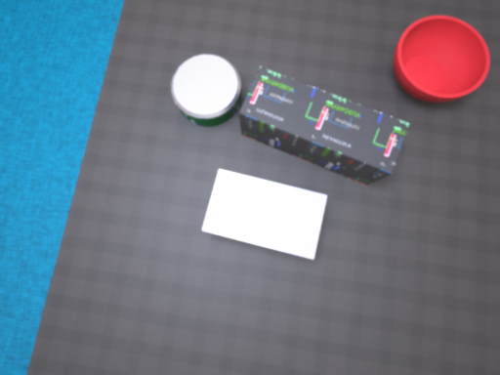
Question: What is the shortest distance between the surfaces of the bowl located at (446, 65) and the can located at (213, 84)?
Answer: 19 centimeters

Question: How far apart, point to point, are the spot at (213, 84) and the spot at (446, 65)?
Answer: 31 centimeters

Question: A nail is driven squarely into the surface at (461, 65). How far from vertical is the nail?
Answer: 51°

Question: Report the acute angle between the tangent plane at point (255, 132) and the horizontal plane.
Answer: 90°

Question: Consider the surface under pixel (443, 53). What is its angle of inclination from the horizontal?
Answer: 43°

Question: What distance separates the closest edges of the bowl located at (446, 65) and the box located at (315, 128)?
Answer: 6 centimeters

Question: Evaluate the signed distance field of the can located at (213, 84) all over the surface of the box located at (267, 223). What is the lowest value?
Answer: 7 centimeters

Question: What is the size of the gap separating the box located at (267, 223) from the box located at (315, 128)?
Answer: 4 centimeters

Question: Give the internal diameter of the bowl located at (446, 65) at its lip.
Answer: 10 centimeters

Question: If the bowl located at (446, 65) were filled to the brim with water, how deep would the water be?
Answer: 4 centimeters

